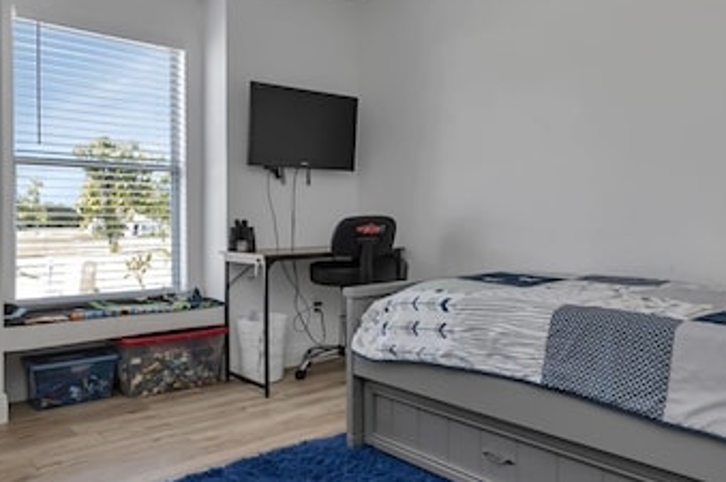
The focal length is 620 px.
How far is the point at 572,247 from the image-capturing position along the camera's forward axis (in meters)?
3.24

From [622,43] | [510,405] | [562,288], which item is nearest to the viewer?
[510,405]

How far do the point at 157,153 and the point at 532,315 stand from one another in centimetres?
285

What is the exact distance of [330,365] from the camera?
14.2ft

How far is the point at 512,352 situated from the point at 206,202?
266cm

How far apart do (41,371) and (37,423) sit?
0.30 meters

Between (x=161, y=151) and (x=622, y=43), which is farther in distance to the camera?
(x=161, y=151)

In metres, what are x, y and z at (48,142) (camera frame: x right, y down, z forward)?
(-1.80, -0.57, 3.61)

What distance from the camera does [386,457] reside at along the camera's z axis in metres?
2.65

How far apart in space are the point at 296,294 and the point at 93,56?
6.47ft

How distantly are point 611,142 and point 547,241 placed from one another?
0.62 m

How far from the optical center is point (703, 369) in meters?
1.65

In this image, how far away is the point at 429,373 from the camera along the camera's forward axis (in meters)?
2.43

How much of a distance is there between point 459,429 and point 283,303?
2157 millimetres

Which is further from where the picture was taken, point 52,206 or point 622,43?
point 52,206

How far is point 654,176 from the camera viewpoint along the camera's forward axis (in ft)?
9.50

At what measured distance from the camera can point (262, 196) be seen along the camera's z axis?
4194 mm

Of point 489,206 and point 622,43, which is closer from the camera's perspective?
point 622,43

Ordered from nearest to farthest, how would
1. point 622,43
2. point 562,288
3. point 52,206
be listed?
point 562,288 < point 622,43 < point 52,206

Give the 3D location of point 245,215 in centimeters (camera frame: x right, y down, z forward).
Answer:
(-77, -17, 412)

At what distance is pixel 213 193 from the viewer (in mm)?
4108

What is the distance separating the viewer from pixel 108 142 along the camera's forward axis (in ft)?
12.6

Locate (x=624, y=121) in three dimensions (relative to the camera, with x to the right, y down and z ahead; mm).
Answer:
(1280, -586, 3001)
